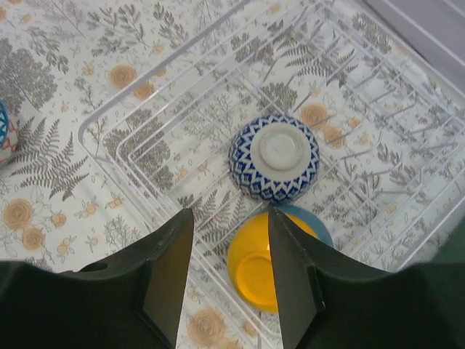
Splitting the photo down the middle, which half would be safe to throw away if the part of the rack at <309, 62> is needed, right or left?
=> Left.
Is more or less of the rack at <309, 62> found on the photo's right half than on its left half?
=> More.
